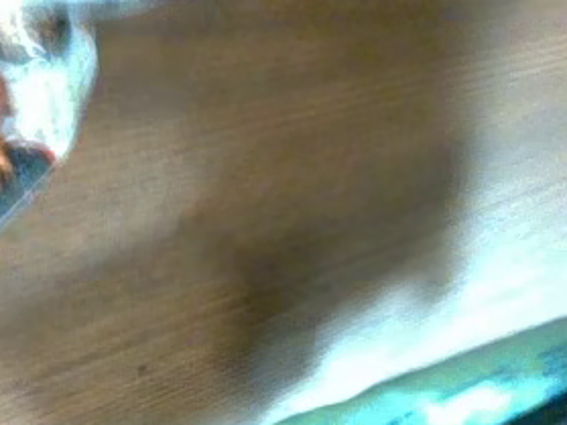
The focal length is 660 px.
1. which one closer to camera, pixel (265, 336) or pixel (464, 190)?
That's pixel (265, 336).
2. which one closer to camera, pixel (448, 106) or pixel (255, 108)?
That's pixel (255, 108).
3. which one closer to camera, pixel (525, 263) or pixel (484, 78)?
That's pixel (484, 78).
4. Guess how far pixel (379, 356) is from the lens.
8.6 inches.
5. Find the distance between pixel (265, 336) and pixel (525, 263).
Looks like 4.7 inches.
